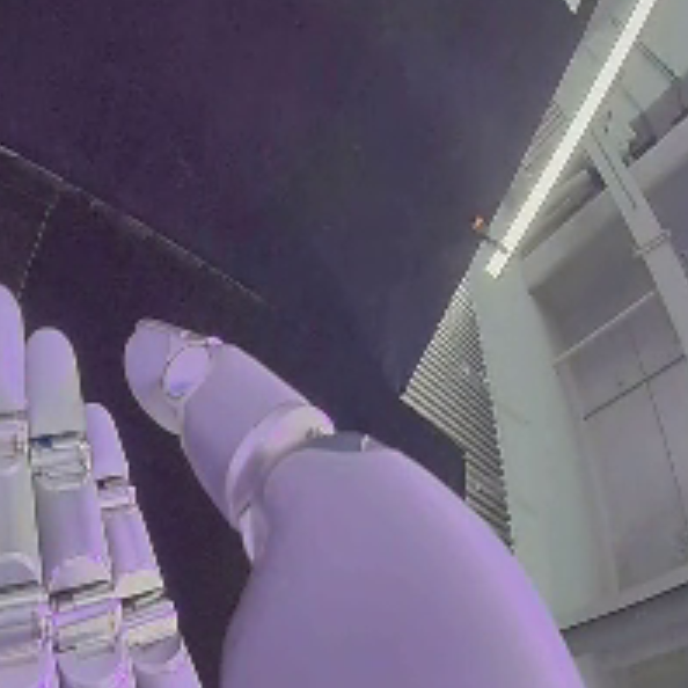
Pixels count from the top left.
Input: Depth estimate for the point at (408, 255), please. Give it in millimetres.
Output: 1153 millimetres
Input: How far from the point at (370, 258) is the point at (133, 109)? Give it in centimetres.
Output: 57.3 centimetres
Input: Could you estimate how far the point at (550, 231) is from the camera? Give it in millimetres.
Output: 3320 millimetres
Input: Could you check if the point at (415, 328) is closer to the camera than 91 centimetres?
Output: no
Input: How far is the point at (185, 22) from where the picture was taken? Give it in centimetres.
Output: 80.2 centimetres
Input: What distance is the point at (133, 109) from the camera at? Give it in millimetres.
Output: 831 millimetres
